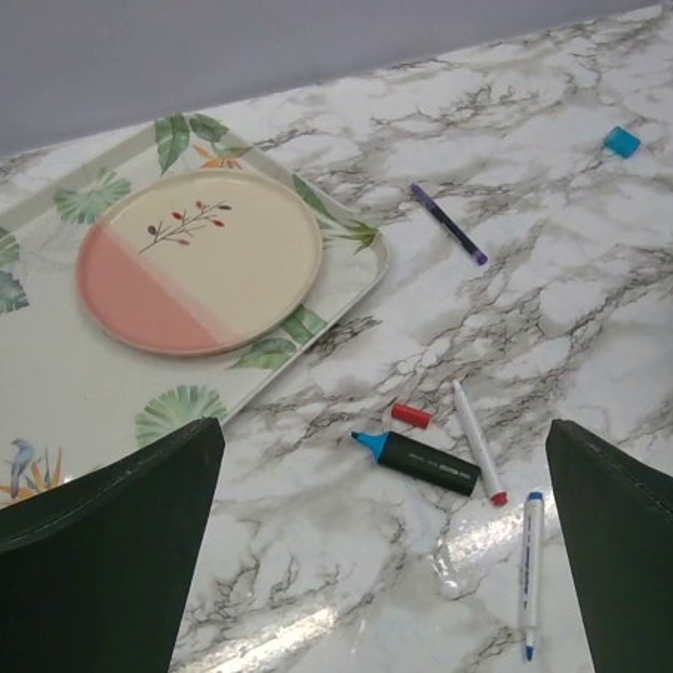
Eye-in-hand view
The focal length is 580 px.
Prompt: If this picture were rotated 180 degrees, would the blue-tipped pen at <531, 552> end up to the left or right of the red cap at <409, 415>?
Response: Left

Prompt: Which of the navy pen at <446, 224> or the blue-tipped pen at <531, 552> leaves more empty space between itself and the top of the image?
Response: The blue-tipped pen

Prompt: Going by the picture, should the white red-tipped pen at <476, 439> be shifted left or right to make it less off-centre?
Response: Left

Prompt: Is the tray at <20, 386> closer to the image's right edge than to its left edge?
Response: No

Prompt: In photo terms, if a rope tied to the white red-tipped pen at <476, 439> is pulled rightwards, does the white red-tipped pen at <476, 439> move toward the centre or away from the centre?
Response: Away from the centre

